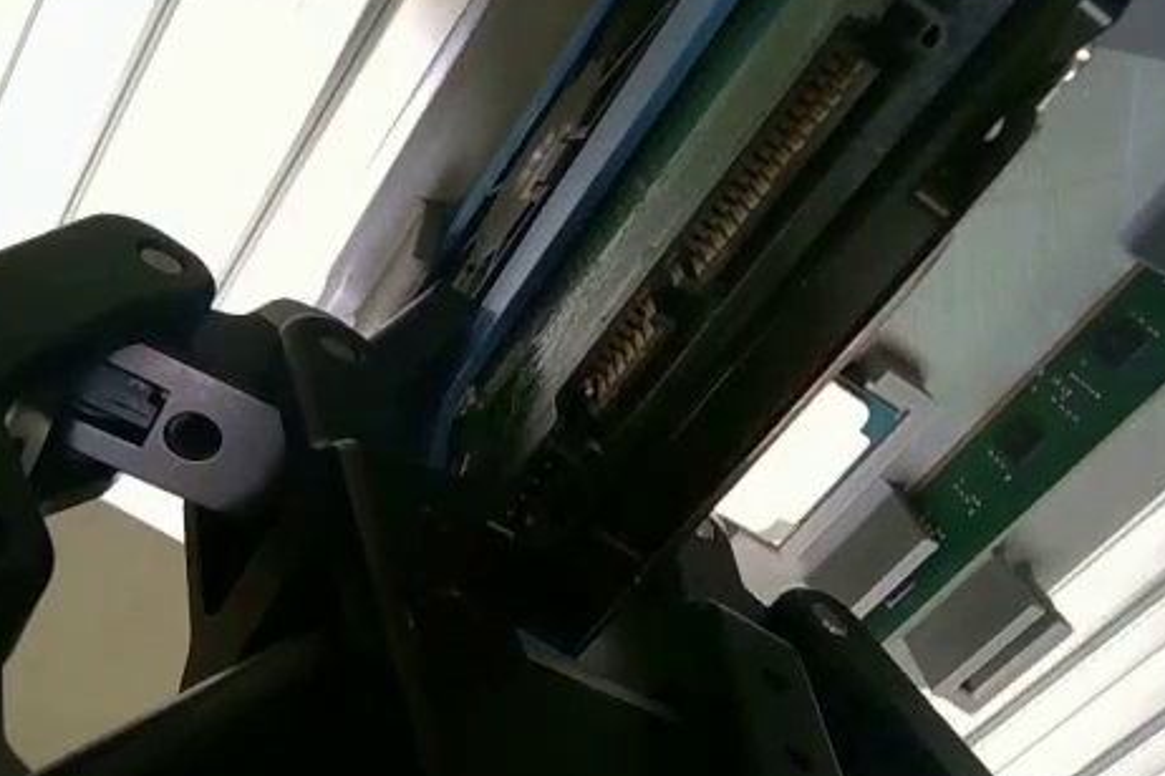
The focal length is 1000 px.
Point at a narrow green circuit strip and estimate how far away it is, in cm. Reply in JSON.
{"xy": [1153, 328], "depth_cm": 21.0}
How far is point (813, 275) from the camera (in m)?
0.096
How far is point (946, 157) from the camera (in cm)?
9.1
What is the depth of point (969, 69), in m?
0.090
